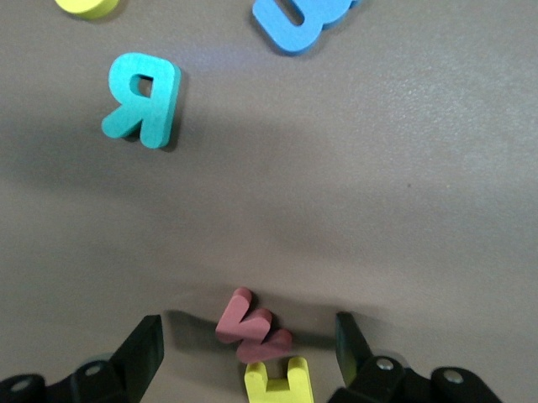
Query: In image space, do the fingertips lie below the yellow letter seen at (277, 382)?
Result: No.
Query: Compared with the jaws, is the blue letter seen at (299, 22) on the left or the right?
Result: Right.
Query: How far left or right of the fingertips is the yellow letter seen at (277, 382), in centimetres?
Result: Right 1.4 cm.
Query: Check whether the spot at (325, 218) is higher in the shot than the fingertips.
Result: Yes.
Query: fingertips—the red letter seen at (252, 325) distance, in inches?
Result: Approx. 0.9 in.
